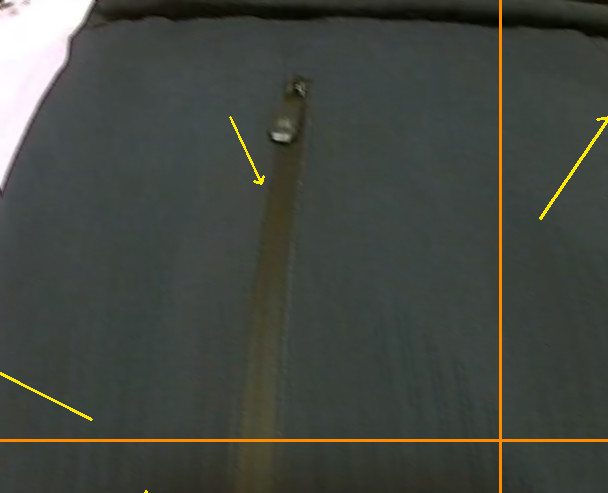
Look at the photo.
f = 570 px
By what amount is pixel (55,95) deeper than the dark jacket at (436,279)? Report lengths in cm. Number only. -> 8.5
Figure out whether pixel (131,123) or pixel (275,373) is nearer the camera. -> pixel (275,373)
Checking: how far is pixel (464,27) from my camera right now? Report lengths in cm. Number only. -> 25.3
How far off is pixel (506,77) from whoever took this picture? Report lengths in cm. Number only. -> 21.3
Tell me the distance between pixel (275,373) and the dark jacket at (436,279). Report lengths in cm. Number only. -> 4.7
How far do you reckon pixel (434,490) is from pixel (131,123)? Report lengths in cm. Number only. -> 16.3
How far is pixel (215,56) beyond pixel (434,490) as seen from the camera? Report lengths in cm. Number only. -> 12.7
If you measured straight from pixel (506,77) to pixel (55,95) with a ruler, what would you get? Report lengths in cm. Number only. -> 18.8
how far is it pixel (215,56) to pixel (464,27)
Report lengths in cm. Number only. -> 11.7
